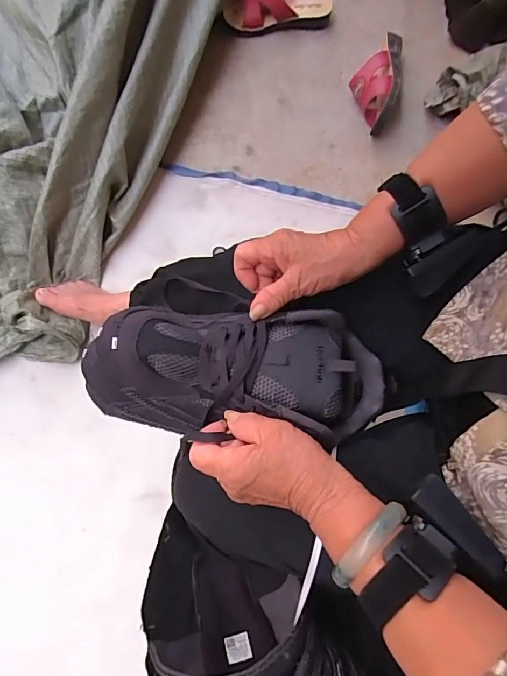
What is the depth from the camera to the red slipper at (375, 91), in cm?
86.6
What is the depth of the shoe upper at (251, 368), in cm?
40.6
